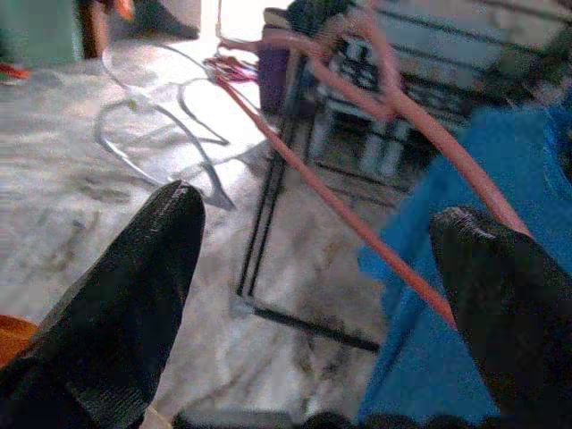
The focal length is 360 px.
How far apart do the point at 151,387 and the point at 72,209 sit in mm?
1195

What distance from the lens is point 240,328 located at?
89.2cm

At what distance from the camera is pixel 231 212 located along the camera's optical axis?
120.1cm

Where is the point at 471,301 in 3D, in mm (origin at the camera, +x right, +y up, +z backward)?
(42, -21, -82)

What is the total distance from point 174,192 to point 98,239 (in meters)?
1.063

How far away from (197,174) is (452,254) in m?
1.283

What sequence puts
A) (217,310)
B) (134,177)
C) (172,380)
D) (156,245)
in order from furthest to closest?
(134,177) → (217,310) → (172,380) → (156,245)

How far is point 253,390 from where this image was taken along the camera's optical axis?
0.790m

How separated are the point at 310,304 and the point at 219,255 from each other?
29.8 cm

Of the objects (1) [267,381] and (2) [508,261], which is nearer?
(2) [508,261]

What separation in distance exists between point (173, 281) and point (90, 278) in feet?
0.059

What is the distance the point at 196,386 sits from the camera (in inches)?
30.59

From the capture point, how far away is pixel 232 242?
1099 mm

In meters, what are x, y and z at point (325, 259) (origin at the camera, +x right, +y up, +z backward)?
(0.121, -0.148, -1.110)

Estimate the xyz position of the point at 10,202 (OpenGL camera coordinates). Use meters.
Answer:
(-0.820, 0.027, -1.072)

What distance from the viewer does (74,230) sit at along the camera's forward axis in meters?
1.034

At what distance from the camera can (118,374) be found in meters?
0.062

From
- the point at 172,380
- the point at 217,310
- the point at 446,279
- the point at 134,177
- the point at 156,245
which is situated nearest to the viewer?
the point at 156,245

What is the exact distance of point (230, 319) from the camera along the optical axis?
35.68 inches

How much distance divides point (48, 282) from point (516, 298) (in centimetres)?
105.6

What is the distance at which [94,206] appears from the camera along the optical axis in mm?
1120

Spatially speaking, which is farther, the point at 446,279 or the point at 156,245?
the point at 446,279

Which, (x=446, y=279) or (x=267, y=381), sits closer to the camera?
(x=446, y=279)
